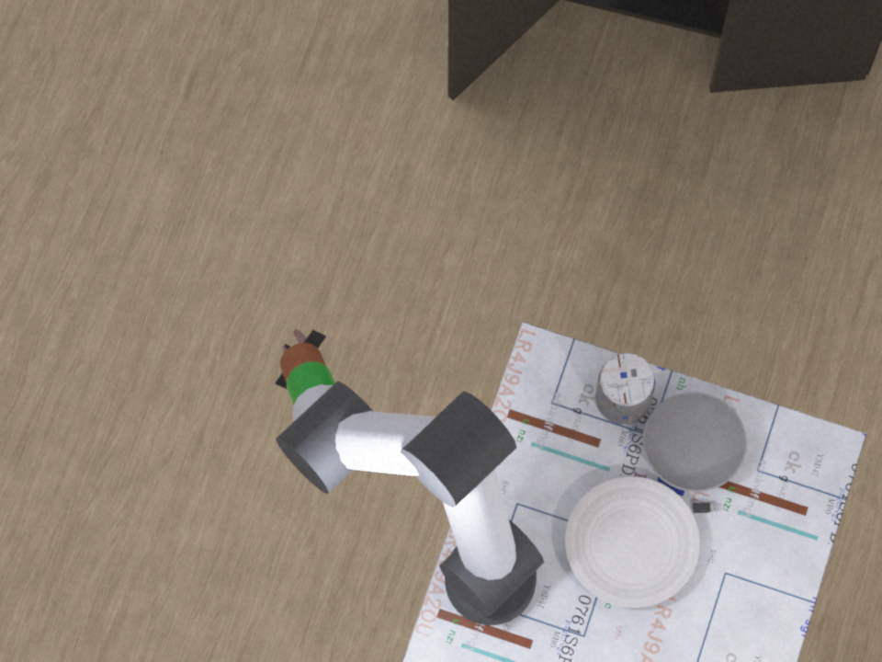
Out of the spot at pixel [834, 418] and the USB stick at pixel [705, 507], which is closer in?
USB stick at pixel [705, 507]
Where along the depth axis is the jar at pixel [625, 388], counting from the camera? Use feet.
12.5
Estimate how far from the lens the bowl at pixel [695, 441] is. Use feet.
12.8
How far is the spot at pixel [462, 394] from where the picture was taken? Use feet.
10.9
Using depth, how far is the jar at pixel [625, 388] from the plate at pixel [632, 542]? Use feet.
0.8
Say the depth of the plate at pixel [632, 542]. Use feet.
12.6
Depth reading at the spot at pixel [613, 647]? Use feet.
12.4
